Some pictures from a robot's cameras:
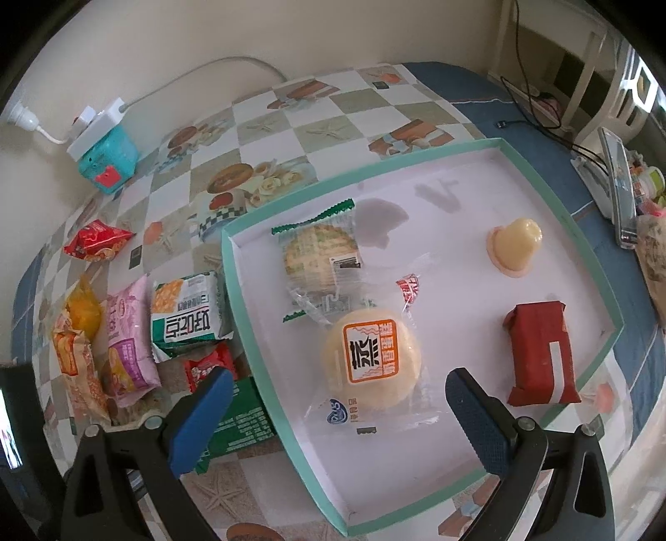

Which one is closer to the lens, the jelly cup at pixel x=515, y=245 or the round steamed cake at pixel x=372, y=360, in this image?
round steamed cake
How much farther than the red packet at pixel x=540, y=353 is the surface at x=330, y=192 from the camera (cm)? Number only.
6.7
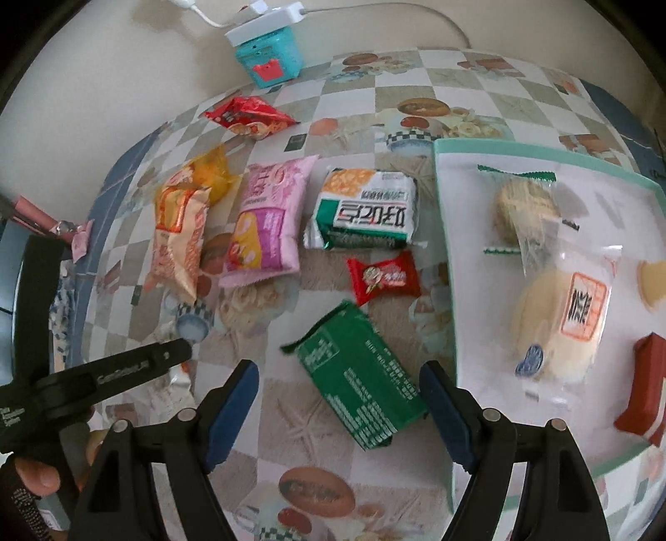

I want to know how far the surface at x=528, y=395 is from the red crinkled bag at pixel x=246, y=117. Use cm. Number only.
31.5
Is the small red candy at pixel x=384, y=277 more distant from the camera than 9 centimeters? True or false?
true
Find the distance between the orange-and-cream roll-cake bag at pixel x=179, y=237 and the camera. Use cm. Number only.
17.0
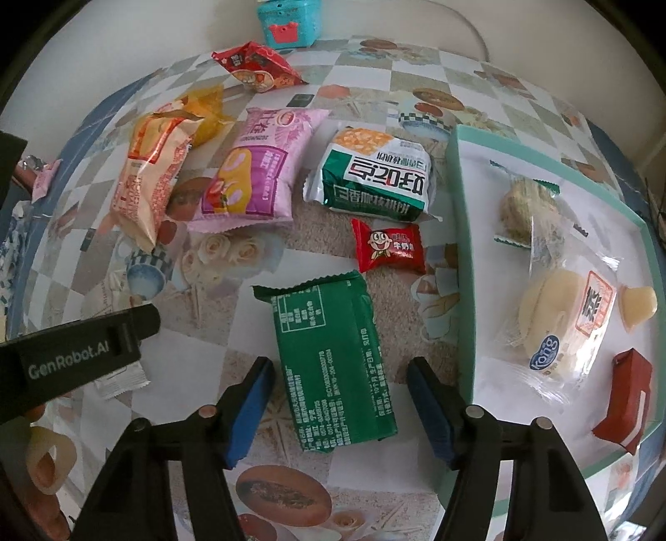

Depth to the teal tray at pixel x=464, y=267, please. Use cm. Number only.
11.7
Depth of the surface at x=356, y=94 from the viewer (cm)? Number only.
18.2
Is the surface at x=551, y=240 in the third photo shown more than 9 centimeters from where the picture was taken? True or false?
true
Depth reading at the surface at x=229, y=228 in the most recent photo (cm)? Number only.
12.5
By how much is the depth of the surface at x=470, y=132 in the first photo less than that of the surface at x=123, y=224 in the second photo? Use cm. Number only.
5.6
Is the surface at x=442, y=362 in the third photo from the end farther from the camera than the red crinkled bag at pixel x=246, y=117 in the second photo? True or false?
false
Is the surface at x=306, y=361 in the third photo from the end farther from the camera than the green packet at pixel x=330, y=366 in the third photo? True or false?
true
